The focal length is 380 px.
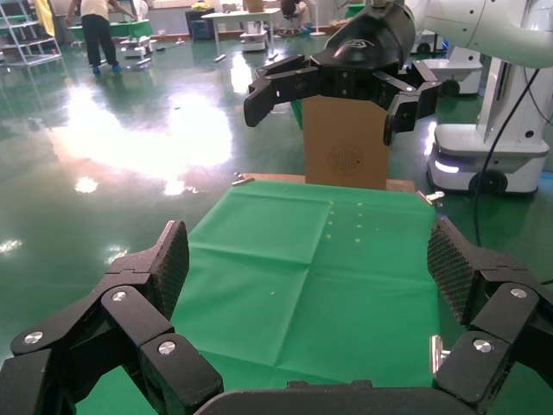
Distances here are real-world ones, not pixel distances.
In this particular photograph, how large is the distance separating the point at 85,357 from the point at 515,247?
196.5cm

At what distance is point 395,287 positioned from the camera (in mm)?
764

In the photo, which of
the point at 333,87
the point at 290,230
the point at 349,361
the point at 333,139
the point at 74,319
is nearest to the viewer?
the point at 74,319

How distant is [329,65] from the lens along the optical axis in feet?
1.084

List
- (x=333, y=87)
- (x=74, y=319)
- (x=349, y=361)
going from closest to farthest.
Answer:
(x=74, y=319) < (x=333, y=87) < (x=349, y=361)

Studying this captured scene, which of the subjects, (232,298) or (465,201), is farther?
(465,201)

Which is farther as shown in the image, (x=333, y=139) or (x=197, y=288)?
(x=333, y=139)

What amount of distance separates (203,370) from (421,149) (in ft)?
9.337

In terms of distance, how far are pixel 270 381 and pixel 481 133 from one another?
2.074 m

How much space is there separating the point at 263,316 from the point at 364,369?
0.202 meters

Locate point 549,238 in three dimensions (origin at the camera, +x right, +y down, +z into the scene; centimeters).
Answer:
(130.4, 14.6, 175.2)

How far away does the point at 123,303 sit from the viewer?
0.105m

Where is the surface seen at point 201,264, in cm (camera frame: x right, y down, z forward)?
(-16.2, 12.3, 81.9)

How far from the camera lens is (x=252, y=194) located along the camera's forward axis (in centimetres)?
105.6

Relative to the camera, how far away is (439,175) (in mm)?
2156

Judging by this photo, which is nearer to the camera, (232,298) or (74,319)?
(74,319)

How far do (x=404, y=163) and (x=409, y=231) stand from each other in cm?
170.8

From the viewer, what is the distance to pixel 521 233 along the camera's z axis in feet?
5.870

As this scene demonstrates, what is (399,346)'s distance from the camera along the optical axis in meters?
0.648

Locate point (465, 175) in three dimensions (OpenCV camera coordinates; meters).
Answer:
(1.054, -0.181, 2.074)

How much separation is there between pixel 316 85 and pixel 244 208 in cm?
67.2

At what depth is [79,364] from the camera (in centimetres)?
9.9

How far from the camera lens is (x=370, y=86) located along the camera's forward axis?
0.336 meters
